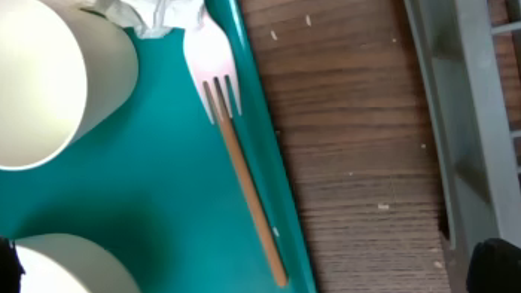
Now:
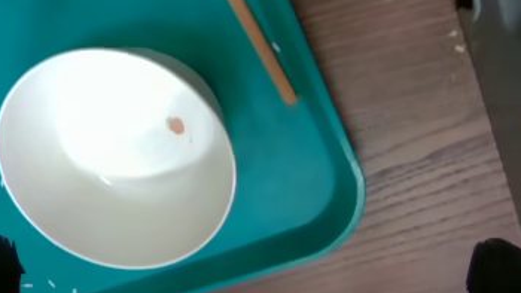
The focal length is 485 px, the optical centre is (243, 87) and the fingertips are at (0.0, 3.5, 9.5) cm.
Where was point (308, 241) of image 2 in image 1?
out of view
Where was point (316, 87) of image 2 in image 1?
[304, 273]
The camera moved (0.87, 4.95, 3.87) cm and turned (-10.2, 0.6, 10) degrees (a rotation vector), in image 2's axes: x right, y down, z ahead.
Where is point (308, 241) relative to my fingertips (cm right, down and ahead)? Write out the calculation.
Same point in image 1: out of view, so can't triangulate
Estimated depth ≈ 27.8 cm
Right of the camera = (x - centre x) * depth / focal length = (308 - 243) * 27.8 / 485 = 3.7 cm
Down from the camera = (y - centre y) * depth / focal length = (241 - 87) * 27.8 / 485 = 8.8 cm
From the fingertips = (right, down, depth) - fingertips = (3.7, 8.8, 27.8) - (0.0, 3.5, 9.5) = (3.7, 5.3, 18.3) cm
Between the fingers? no
